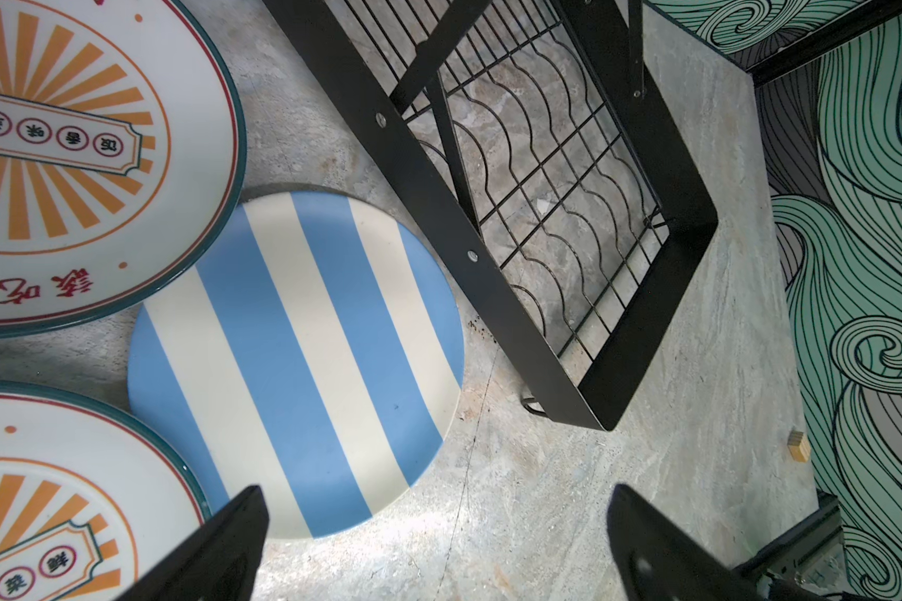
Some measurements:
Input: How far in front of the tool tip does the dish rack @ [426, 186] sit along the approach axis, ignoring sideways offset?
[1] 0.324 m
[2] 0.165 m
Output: 2
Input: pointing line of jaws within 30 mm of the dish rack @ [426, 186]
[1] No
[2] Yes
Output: 1
